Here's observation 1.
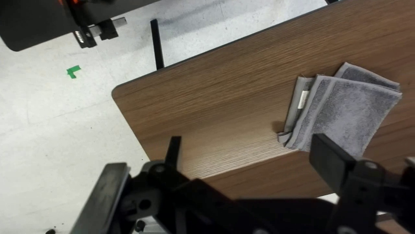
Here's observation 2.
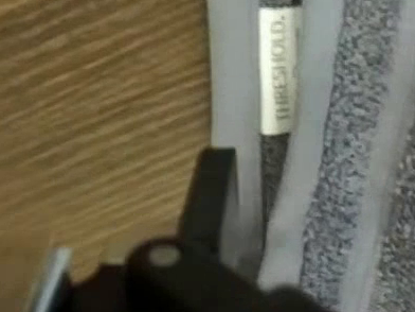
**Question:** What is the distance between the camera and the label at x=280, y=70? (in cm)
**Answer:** 24.8

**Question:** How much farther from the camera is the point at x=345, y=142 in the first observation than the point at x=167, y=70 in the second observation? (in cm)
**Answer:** 29.9

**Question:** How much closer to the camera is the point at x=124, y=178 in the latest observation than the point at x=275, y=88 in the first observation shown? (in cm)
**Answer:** 22.3

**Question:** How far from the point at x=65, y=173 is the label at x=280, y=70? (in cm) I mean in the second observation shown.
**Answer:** 8.0

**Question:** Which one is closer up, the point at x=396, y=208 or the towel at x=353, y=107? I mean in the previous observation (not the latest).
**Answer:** point at x=396, y=208

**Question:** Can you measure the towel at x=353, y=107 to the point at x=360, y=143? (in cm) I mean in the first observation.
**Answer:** 10.5

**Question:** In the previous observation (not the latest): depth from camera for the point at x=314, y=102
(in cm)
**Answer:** 49.8

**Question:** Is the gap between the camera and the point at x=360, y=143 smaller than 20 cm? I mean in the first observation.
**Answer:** No

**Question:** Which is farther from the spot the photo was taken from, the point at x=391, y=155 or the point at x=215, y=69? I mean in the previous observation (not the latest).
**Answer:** point at x=391, y=155

